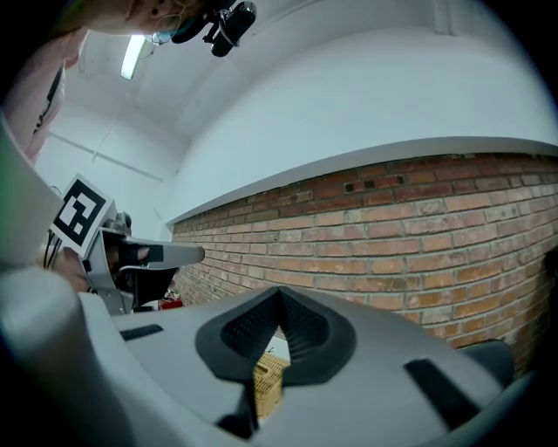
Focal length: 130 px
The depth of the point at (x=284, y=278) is 523 millimeters.
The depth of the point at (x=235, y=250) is 739 millimeters.
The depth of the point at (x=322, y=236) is 482 millimeters.
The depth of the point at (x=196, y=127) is 1825 millimeters.
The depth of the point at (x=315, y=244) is 490 millimeters.
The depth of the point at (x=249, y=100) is 958 millimeters.
